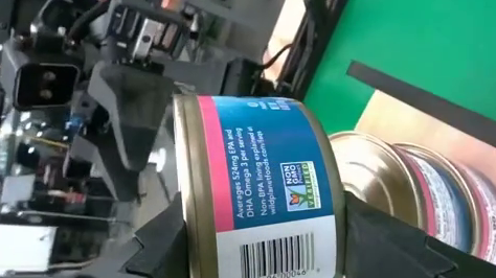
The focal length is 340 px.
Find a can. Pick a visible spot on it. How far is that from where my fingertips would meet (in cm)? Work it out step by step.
Where the fingertips would meet: pixel (266, 211), depth: about 11.0 cm
Can: pixel (258, 176), depth: about 8.7 cm
Ahead = object depth - fingertip depth = 8.7 - 11.0 = -2.3 cm
Right of the fingertips: about -0.4 cm
Down from the fingertips: about -1.3 cm
Distance = sqrt(ahead^2 + right^2 + down^2) = sqrt((-2.3)^2 + (-0.4)^2 + (-1.3)^2) = 2.7 cm
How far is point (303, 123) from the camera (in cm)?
9.9
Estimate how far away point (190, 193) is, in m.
0.083
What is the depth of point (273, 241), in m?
0.085
